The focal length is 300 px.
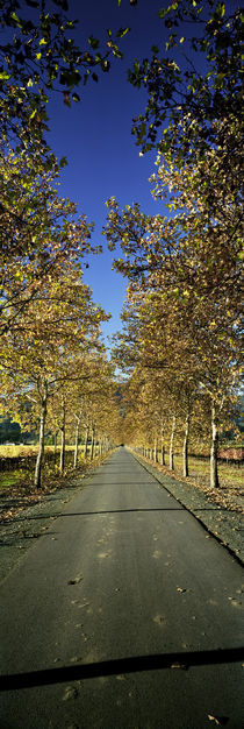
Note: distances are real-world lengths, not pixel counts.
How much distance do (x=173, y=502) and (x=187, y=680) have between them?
9.87 metres

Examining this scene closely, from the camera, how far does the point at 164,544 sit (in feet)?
24.8

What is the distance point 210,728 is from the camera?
2.77m

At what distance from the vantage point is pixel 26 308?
11.0 m

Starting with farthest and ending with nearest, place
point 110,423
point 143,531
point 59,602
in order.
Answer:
point 110,423
point 143,531
point 59,602

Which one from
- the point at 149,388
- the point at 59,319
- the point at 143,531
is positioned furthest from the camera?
the point at 149,388

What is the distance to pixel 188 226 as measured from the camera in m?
7.03

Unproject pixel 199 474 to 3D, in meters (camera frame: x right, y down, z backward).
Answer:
(7.55, 10.73, -29.44)

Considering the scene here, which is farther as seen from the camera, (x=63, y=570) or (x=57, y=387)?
(x=57, y=387)

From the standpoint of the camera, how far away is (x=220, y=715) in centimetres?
287

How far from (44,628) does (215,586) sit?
10.0ft

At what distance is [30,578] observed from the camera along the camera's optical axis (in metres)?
5.72

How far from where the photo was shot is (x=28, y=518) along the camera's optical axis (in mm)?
9977

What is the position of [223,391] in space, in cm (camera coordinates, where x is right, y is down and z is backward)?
(519, 139, -1538)

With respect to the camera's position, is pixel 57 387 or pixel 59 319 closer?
pixel 59 319

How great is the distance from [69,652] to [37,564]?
2945 mm

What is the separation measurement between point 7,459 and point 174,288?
25.1 meters

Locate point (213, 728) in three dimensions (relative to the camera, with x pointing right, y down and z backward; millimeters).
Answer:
(838, 3337, -2768)

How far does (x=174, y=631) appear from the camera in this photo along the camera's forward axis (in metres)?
4.11

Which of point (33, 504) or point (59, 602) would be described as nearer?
point (59, 602)

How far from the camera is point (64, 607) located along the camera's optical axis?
475cm

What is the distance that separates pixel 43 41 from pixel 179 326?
327 inches

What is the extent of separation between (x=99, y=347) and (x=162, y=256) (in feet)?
24.9
